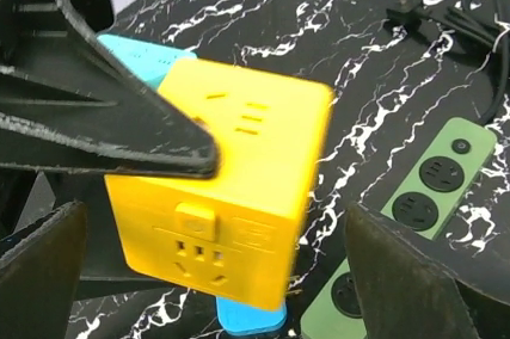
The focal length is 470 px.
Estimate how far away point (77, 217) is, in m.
0.142
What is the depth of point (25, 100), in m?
0.141
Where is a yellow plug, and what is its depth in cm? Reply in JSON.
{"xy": [220, 235], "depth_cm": 13.8}
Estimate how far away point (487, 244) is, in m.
0.394
